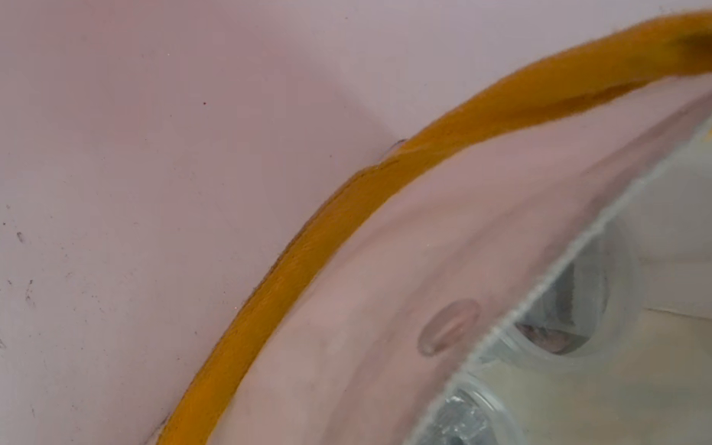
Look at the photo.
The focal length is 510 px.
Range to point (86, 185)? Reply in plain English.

The camera is separated from point (86, 185) by 27.9 cm.

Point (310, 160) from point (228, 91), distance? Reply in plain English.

Point (228, 91) lies at a distance from point (310, 160) of about 6.7 cm.

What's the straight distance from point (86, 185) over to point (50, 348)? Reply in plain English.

The distance of point (86, 185) from point (50, 348) is about 9.2 cm.

